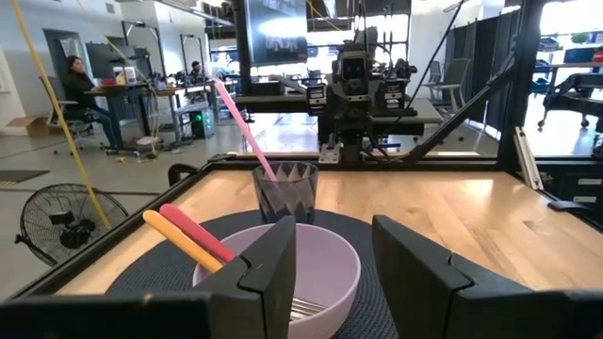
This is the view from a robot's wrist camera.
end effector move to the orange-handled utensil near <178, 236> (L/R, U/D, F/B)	12.2 centimeters left, then 9.0 centimeters down, then 13.7 centimeters forward.
